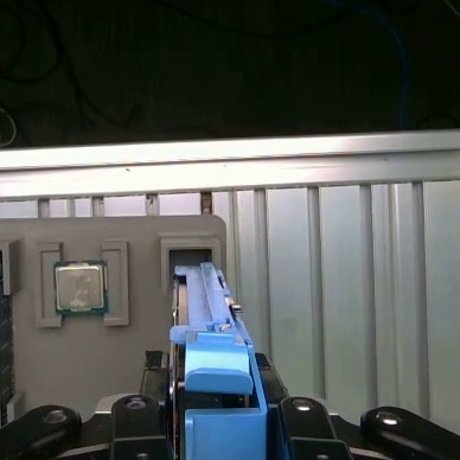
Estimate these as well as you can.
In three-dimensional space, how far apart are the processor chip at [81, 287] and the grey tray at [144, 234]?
2.3 inches

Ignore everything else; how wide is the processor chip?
1.4 inches

